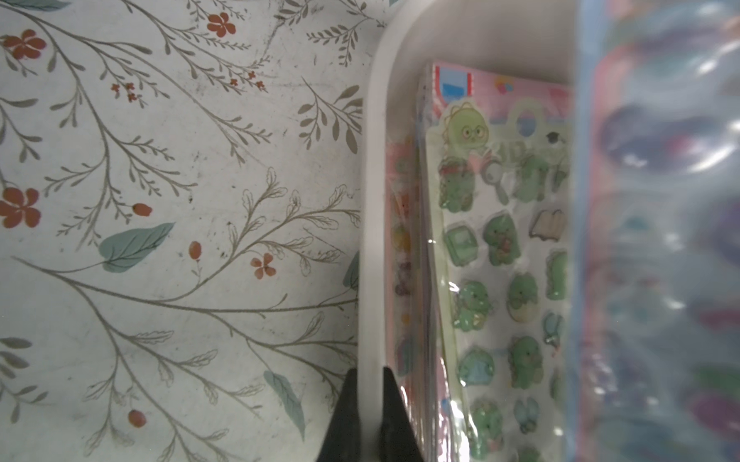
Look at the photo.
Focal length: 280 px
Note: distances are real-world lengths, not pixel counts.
Give an estimate of the distance between the spot at <116, 299> and the spot at <56, 106>.
Answer:
93 mm.
Give an estimate of the distance between the spot at <40, 270> and the spot at <326, 202>.
Answer:
131 mm.
Give an estimate of the distance between the spot at <256, 15> and the spot at <145, 287>.
Answer:
147 mm.
Depth reading at the spot at <256, 15>?
Answer:
156 mm.
Say the depth of the spot at <116, 299>.
Answer:
128 mm.
Camera distance of the spot at <326, 202>?
Answer:
151 mm.
